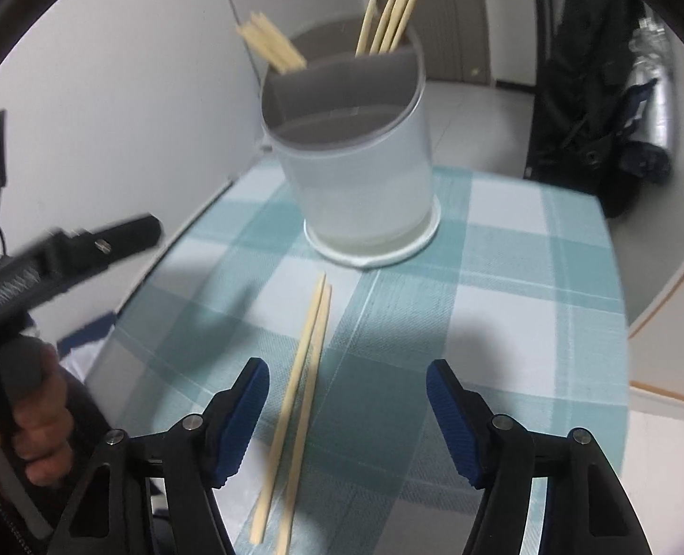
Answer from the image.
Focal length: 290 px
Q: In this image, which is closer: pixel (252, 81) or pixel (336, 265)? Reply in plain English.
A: In the depth comparison of pixel (252, 81) and pixel (336, 265), the closer one is pixel (336, 265).
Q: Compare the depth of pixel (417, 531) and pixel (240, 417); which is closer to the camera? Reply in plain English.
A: Between pixel (417, 531) and pixel (240, 417), the one that comes first in depth is pixel (240, 417).
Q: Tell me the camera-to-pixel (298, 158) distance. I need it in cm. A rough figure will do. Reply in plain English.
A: The estimated depth of pixel (298, 158) from the camera is 16 cm.
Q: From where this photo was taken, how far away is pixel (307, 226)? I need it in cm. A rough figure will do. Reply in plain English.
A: The estimated depth of pixel (307, 226) from the camera is 24 cm.
